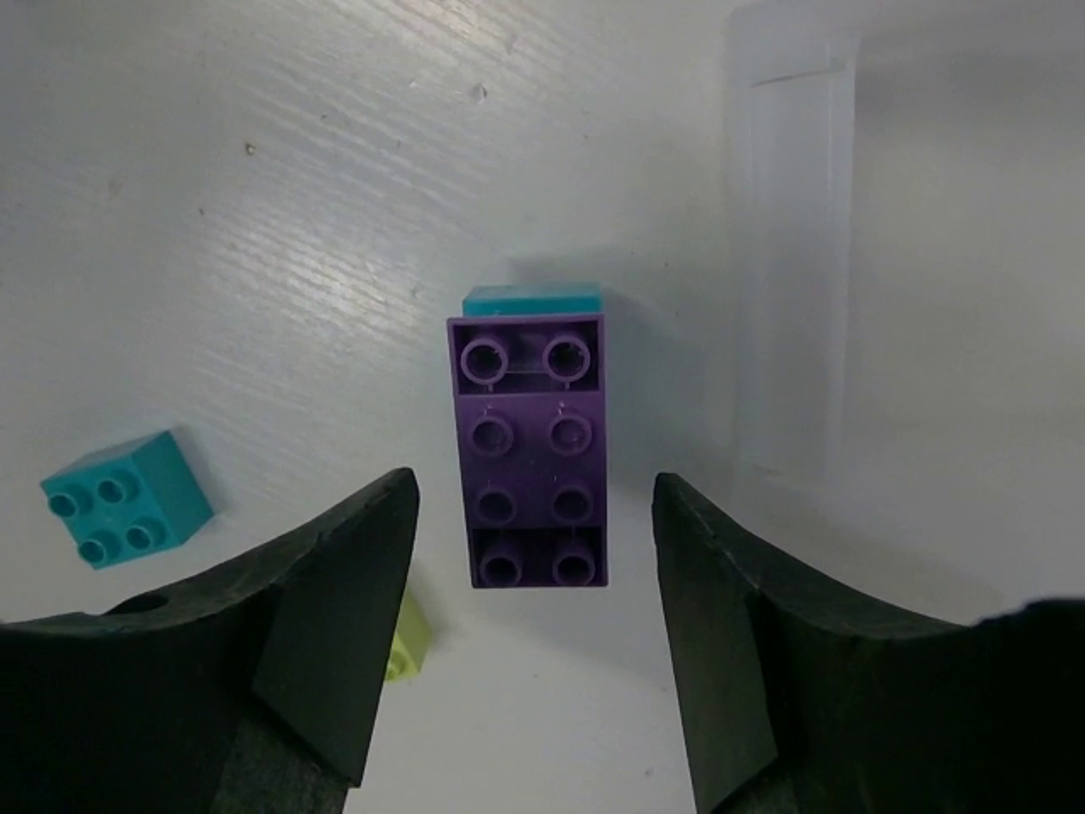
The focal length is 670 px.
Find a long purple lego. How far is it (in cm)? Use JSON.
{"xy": [526, 372], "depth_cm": 13.6}
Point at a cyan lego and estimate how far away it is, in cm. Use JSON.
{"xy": [129, 501], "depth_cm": 18.9}
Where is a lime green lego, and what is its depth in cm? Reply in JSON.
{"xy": [412, 628], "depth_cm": 21.3}
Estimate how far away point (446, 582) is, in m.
0.214
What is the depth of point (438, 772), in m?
0.241
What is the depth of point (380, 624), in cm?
12.0
